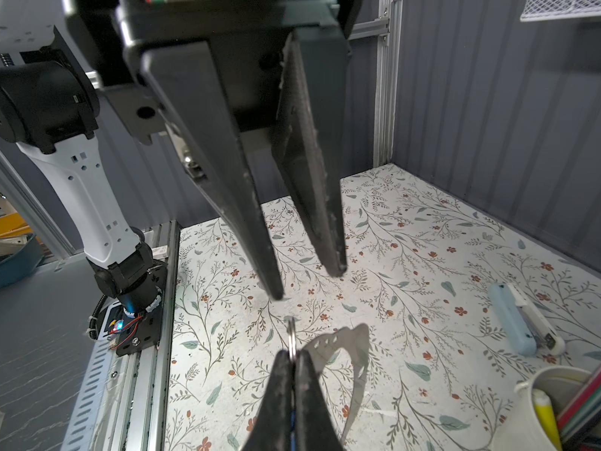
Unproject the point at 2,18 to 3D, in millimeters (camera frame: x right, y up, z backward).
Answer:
(-240, 157, -194)

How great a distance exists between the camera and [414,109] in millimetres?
745

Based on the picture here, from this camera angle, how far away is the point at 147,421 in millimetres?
351

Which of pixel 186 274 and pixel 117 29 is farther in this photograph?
pixel 186 274

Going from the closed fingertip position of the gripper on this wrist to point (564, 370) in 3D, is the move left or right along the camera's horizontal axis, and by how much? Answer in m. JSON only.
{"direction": "right", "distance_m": 0.242}

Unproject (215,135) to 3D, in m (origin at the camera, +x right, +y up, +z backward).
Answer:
(-0.025, 0.025, -0.074)

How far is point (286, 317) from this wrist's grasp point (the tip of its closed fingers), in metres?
0.372

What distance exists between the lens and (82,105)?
0.288 m

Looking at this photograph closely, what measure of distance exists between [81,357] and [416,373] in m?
0.551

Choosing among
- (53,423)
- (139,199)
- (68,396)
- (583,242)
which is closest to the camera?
(53,423)

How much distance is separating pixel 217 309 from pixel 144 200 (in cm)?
43.3

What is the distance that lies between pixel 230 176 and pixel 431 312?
444 mm

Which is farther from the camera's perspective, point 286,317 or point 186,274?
point 186,274

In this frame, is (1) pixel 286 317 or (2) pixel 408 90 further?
(2) pixel 408 90

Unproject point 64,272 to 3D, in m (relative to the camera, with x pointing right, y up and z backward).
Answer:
(-0.602, -0.111, -0.630)

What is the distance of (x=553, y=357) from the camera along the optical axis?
1.152ft

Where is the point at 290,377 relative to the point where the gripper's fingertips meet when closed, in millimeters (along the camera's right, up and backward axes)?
(0, 4, 16)

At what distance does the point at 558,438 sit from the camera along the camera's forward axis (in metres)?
0.230

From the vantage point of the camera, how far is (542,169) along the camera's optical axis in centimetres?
49.4

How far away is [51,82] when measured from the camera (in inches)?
10.31

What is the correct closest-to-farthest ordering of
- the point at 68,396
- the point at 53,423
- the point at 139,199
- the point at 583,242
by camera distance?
1. the point at 53,423
2. the point at 68,396
3. the point at 583,242
4. the point at 139,199

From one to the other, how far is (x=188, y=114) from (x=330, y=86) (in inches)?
1.86

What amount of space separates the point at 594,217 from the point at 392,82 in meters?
0.565

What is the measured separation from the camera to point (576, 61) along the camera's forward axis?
0.407m

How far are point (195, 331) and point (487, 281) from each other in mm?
524

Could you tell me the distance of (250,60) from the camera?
8.8 cm

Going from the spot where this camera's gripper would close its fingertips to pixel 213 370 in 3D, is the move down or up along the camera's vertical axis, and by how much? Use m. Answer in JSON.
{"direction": "down", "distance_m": 0.162}
